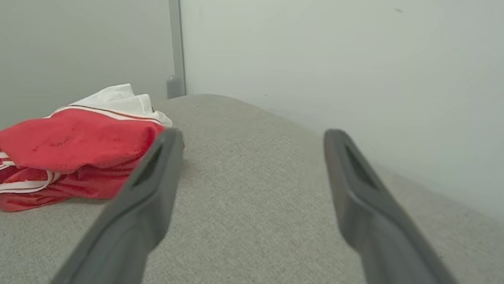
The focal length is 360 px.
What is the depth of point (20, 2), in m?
0.705
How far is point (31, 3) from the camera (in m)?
0.718
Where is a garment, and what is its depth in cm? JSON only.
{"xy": [65, 150], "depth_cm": 33.2}
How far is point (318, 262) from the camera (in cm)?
29.1
